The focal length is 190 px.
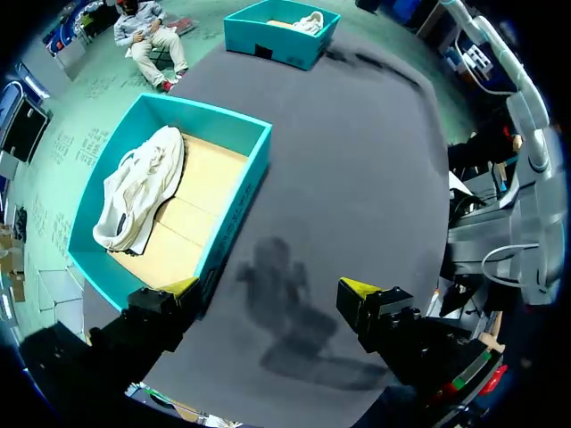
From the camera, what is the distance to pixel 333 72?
0.483 meters

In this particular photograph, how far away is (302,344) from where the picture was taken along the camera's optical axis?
0.343 meters

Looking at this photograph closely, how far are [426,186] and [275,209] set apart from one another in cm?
47.4

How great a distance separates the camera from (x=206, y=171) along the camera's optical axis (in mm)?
375

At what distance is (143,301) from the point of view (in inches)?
2.50

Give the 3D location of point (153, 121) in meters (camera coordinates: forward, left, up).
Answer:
(0.331, 0.293, 0.215)

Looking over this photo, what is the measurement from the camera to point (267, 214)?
38.2 cm

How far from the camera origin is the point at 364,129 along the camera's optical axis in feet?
1.475

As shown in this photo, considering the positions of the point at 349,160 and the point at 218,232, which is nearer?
the point at 218,232

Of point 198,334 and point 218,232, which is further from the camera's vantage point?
point 198,334

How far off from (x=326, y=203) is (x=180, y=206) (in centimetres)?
31.3

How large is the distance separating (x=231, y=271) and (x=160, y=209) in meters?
0.205

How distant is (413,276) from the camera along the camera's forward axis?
1.302 ft

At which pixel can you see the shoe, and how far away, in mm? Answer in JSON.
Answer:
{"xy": [138, 192], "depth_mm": 263}

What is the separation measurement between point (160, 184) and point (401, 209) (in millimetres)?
560

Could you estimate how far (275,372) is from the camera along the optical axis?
0.323 m

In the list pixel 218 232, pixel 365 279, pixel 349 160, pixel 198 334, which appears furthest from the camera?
pixel 349 160

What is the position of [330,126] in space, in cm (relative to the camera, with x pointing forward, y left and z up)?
(43.7, -13.2, 22.5)
